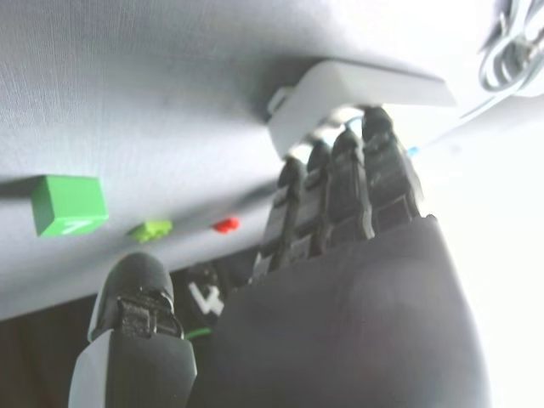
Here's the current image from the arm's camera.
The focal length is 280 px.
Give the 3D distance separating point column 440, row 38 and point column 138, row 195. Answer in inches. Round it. 11 inches
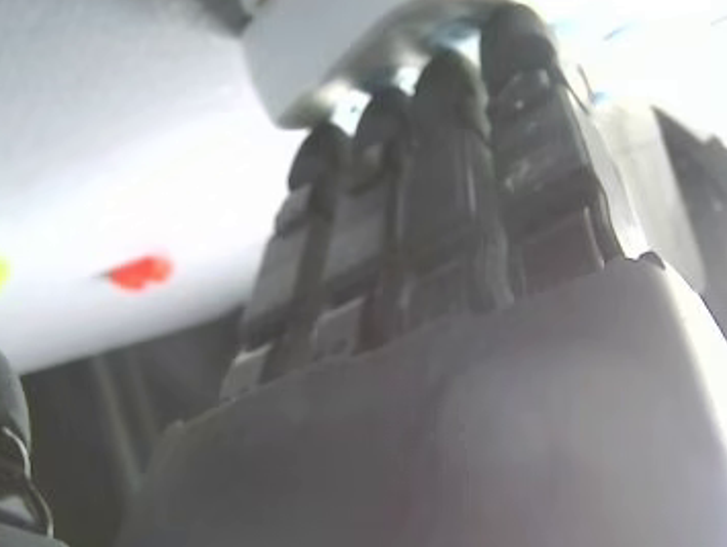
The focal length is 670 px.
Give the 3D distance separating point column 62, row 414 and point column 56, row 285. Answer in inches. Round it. 18 inches
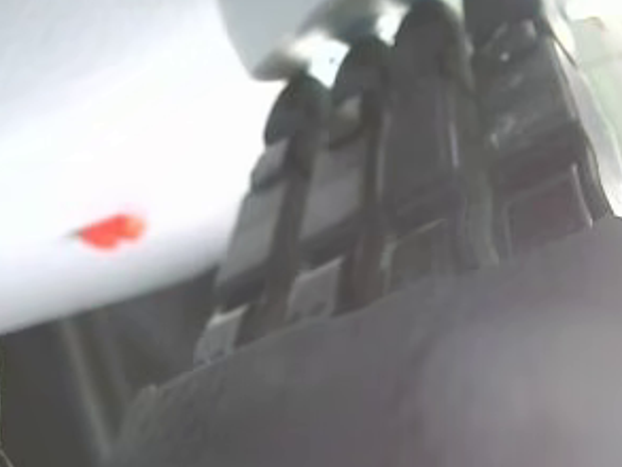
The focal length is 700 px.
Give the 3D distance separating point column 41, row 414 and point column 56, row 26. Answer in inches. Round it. 28 inches
